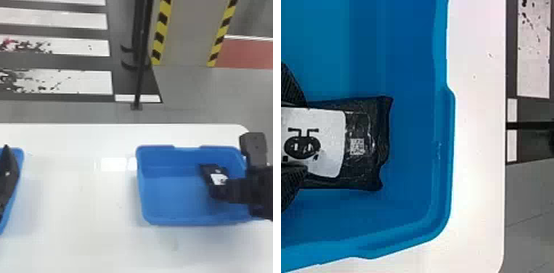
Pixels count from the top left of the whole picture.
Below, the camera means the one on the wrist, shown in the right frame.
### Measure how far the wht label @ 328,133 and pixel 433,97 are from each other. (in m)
0.090 metres

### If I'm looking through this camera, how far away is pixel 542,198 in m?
1.990 metres

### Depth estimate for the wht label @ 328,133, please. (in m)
0.186 metres

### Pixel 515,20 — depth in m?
1.705 metres

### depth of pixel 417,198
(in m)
0.211 metres

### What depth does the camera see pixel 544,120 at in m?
1.955 metres

